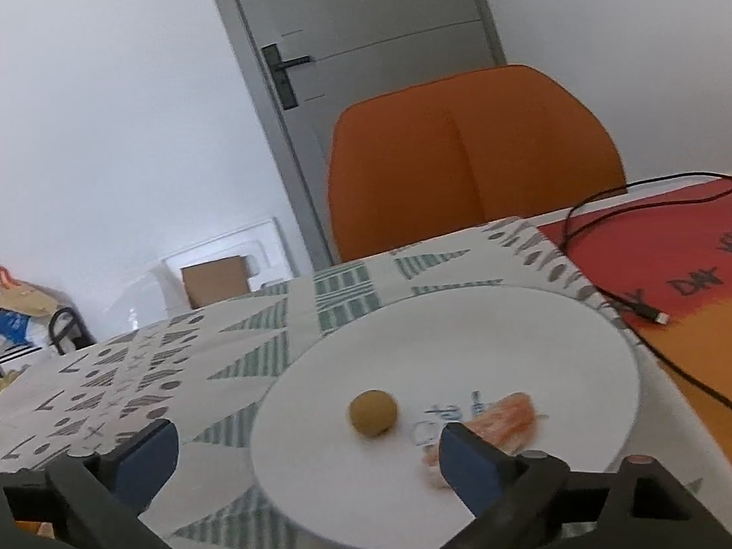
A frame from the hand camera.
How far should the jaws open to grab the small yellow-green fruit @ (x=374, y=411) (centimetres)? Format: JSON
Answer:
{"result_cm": 2.6}
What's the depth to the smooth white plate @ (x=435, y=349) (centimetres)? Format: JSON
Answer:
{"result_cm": 30.3}
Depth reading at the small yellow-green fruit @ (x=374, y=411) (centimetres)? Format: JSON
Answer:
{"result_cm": 25.9}
